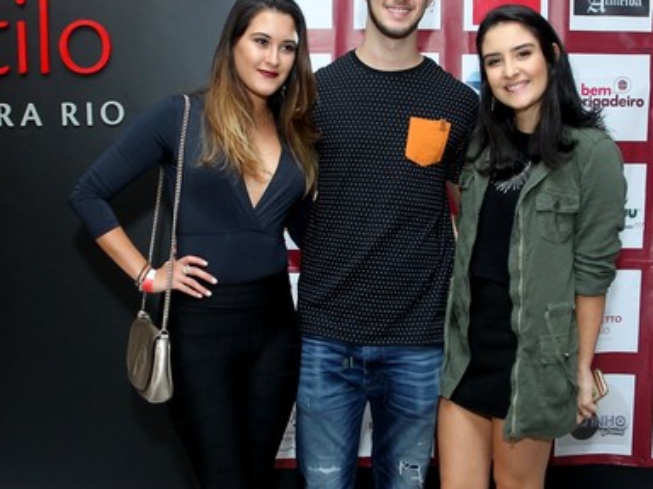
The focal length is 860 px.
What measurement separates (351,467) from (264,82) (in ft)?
3.35

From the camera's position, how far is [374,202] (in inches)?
84.7

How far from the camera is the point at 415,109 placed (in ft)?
7.17

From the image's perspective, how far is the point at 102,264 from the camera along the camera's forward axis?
2.92 meters

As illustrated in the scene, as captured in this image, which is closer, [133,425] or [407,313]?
[407,313]

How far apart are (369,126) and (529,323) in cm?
61

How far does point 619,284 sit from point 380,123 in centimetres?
130

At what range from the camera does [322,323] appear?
2188 mm

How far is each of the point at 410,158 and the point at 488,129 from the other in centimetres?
21

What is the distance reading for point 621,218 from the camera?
6.84 feet

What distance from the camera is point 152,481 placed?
2.99m

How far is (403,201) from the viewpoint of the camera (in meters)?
2.16

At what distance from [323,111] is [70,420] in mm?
1512

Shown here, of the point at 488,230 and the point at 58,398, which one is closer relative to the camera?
the point at 488,230

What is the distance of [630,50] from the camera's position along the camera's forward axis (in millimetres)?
2964

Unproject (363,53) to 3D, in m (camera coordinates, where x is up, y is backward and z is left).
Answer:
(0.49, -2.25, -0.09)

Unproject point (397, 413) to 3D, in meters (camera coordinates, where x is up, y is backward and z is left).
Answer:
(-0.44, -2.25, -0.18)

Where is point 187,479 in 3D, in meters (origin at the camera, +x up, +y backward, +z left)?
(-0.84, -2.99, 0.49)

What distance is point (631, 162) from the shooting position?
118 inches

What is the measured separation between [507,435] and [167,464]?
1.38 m

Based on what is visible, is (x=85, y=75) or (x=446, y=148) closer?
(x=446, y=148)
